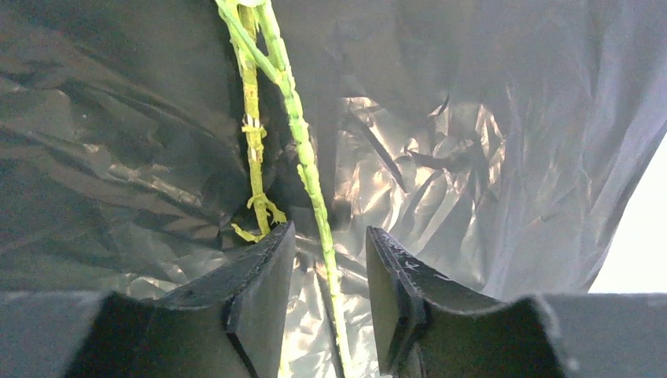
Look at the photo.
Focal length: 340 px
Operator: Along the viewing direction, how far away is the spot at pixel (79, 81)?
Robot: roughly 10.7 centimeters
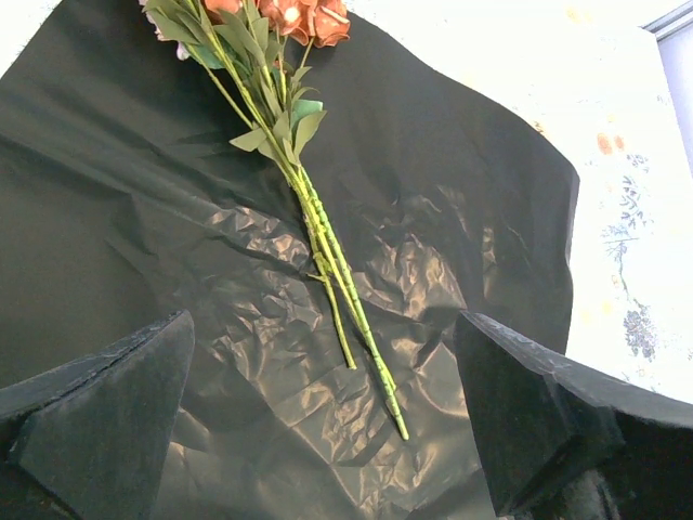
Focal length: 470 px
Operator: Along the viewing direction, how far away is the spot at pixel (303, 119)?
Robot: roughly 34.1 centimeters
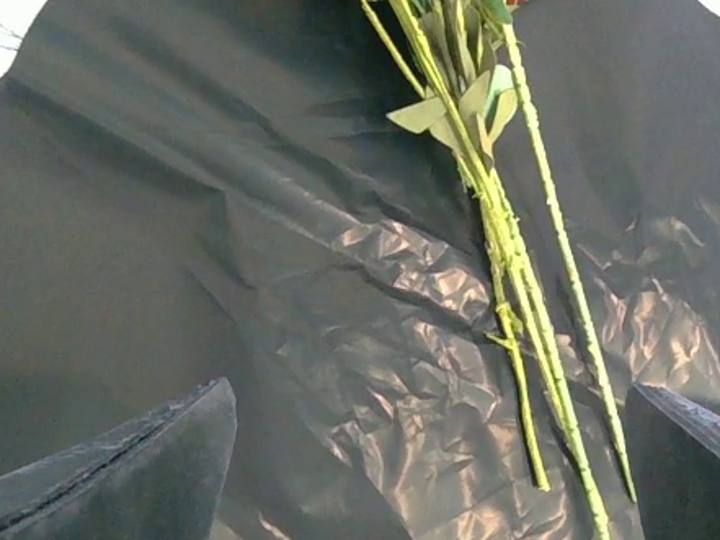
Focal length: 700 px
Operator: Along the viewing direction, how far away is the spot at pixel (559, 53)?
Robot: roughly 39.8 centimeters
